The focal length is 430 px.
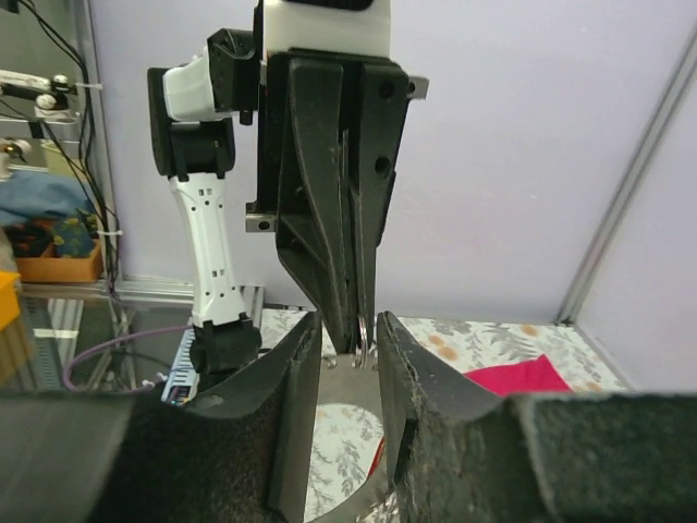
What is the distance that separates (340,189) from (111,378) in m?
0.62

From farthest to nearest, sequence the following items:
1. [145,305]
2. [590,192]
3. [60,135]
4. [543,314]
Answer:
[543,314] → [590,192] → [145,305] → [60,135]

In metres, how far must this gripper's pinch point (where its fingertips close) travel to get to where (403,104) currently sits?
0.10

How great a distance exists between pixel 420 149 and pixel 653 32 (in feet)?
1.47

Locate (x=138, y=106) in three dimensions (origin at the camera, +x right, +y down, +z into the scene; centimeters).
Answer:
(-35.8, -26.8, 70.8)

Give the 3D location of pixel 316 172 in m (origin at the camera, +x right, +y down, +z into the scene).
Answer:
(-0.015, -0.040, 0.182)

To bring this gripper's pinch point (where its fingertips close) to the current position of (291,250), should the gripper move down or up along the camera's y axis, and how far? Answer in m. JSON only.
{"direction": "up", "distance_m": 0.027}

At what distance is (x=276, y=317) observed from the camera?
2.748 ft

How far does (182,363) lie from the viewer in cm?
69.0

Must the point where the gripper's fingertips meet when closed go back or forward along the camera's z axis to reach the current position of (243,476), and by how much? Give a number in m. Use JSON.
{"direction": "back", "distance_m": 0.093}

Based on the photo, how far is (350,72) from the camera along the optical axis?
18.2cm

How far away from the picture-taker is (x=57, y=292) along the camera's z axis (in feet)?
2.62

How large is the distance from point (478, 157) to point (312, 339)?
790 millimetres

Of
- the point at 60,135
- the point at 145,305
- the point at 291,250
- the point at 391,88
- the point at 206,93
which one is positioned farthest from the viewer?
the point at 145,305

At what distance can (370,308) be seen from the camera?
183 mm

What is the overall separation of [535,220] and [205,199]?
2.249 ft

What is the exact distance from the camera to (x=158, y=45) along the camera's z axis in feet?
2.19

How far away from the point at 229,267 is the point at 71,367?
32.1 cm

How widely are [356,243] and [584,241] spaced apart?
3.021 ft

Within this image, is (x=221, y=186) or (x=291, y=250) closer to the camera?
(x=291, y=250)

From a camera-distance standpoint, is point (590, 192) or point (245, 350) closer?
point (245, 350)

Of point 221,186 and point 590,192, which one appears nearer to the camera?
point 221,186

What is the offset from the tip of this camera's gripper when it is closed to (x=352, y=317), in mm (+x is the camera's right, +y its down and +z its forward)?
(1, 3, 31)

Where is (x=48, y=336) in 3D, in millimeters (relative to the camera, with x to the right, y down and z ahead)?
(-504, 116, 699)

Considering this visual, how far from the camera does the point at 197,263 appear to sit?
53.7 cm

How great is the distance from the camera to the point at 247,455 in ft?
0.17

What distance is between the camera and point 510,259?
94.9 cm
